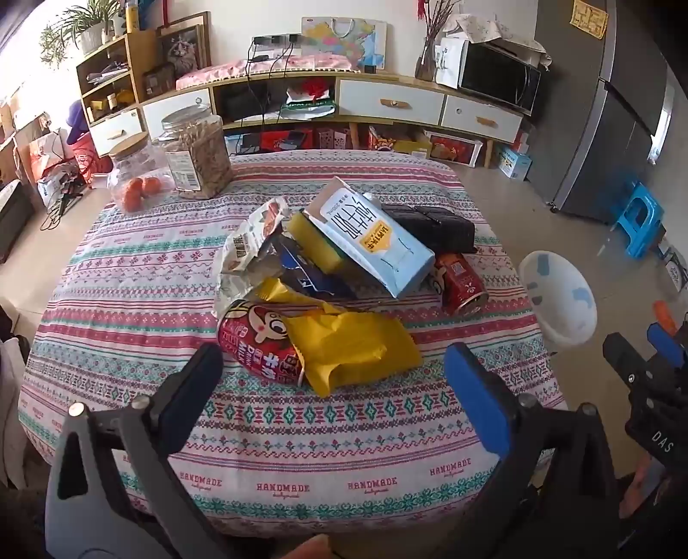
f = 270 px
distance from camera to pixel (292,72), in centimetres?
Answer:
83.6 centimetres.
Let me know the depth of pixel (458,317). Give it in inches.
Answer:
10.4 inches.
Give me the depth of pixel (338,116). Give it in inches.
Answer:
38.9 inches.
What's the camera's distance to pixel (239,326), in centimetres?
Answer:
20.5 centimetres.
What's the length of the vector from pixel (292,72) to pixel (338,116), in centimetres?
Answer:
27.9 centimetres.
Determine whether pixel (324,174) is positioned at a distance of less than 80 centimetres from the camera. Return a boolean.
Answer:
True
